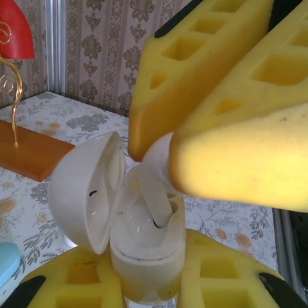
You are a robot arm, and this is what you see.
Question: How far is the spot at pixel (133,234) to the spot at pixel (33,141)? Answer in cm.
Answer: 53.0

Question: Give the depth of the white charging case at (148,253) relative to the camera. Answer in cm.
Answer: 5.9

Question: how far away is the spot at pixel (244,49) from the camera in this shot
Answer in cm.
Answer: 7.5

Question: How far is the spot at pixel (33,141) from where the picture was taken? Answer in cm.
Answer: 52.7

